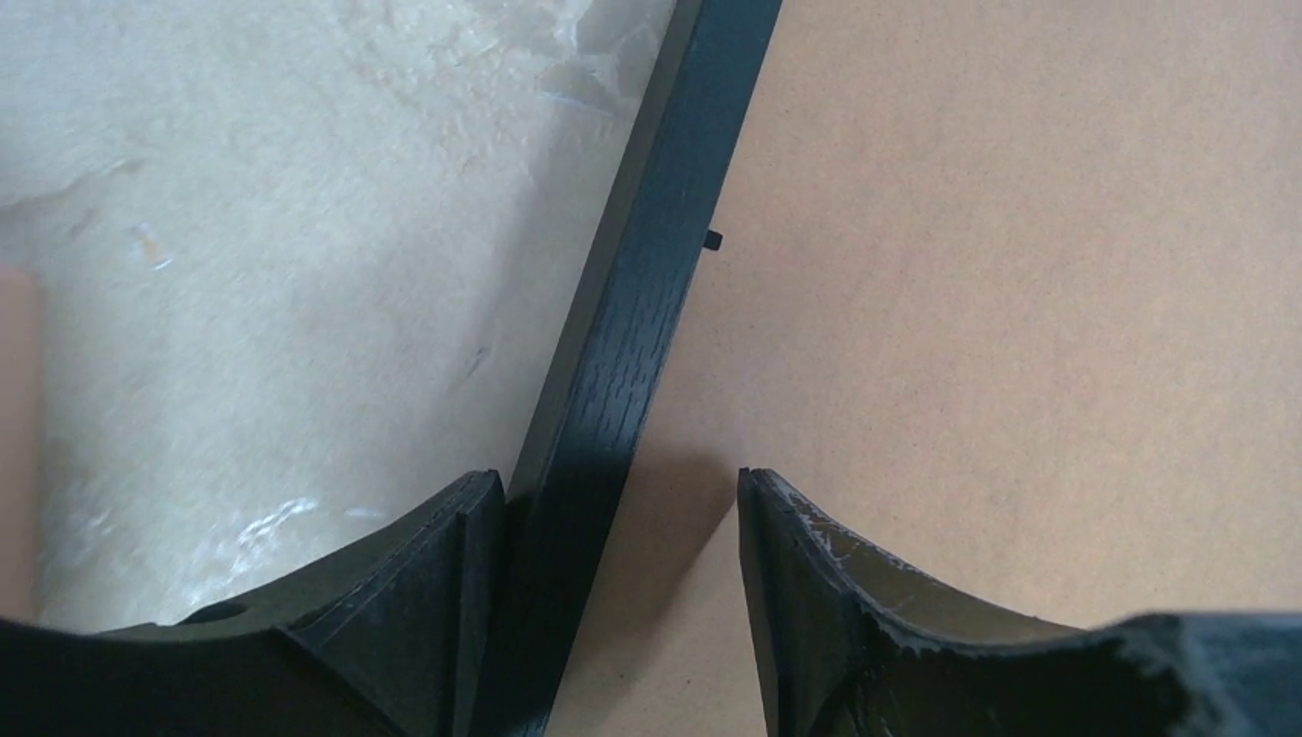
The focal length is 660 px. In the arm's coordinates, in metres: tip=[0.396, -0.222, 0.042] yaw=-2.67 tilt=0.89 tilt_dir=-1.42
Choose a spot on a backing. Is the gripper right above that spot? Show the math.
Backing: at (1014, 307)
Spot straight below the gripper: (626, 486)
Error right in the image ≈ 0.122 m
Error up in the image ≈ 0.046 m
Image right, in the arm's axes = (cos(yaw), sin(yaw)) = (cos(-2.67), sin(-2.67)) = (-0.891, -0.454)
Image up, in the arm's axes = (-sin(yaw), cos(yaw)) = (0.454, -0.891)
Move = error right * image right + error up * image up = 0.122 * (-0.891, -0.454) + 0.046 * (0.454, -0.891) = (-0.088, -0.096) m
Goal = tip + move = (0.396, -0.222) + (-0.088, -0.096) = (0.308, -0.318) m
Distance to move = sqrt((-0.088)^2 + (-0.096)^2) = 0.130 m
Lined up (within 0.02 m)? 0.130 >= 0.02, so no
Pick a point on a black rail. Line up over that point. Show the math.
Black rail: at (653, 261)
Spot straight below the gripper: (626, 486)
Error right in the image ≈ 0.003 m
Error up in the image ≈ 0.049 m
Image right, in the arm's axes = (cos(yaw), sin(yaw)) = (cos(-2.67), sin(-2.67)) = (-0.891, -0.454)
Image up, in the arm's axes = (-sin(yaw), cos(yaw)) = (0.454, -0.891)
Move = error right * image right + error up * image up = 0.003 * (-0.891, -0.454) + 0.049 * (0.454, -0.891) = (0.020, -0.045) m
Goal = tip + move = (0.396, -0.222) + (0.020, -0.045) = (0.416, -0.267) m
Distance to move = sqrt(0.020^2 + (-0.045)^2) = 0.049 m
Lined up already (within 0.02 m)? 0.049 >= 0.02, so no
